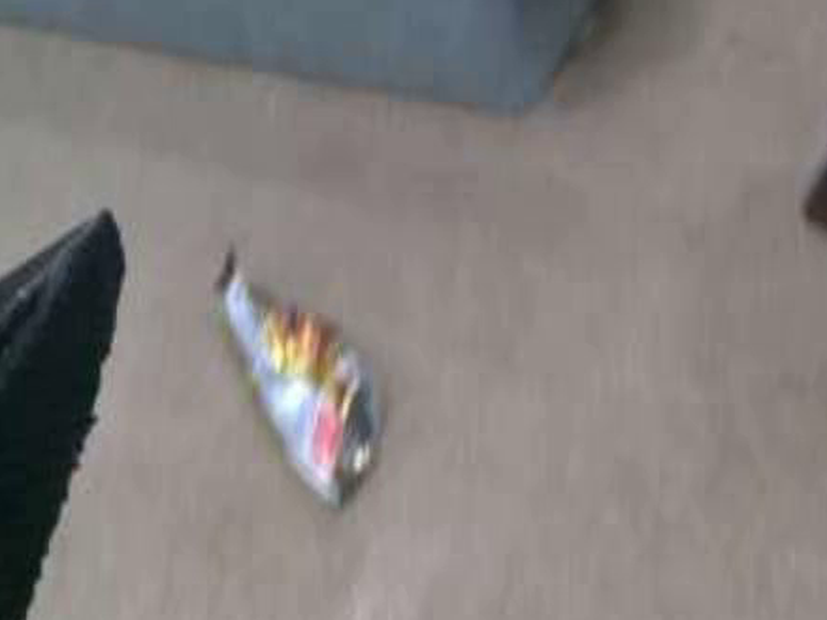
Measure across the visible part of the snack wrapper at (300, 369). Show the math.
Physical size: about 7.0 cm
Edges: (256, 392), (350, 345)
Apparent size = sqrt((350 - 256)^2 + (392 - 345)^2) = 105 px
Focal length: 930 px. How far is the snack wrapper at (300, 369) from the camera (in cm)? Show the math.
Depth = focal length * physical size / apparent size = 930 * 7.0 / 105 = 62.0 cm
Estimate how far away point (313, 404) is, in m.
0.630
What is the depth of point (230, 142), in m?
0.868
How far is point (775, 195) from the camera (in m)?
0.710
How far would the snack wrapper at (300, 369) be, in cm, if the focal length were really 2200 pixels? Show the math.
Depth = focal length * physical size / apparent size = 2200 * 7.0 / 105 = 146.7 cm
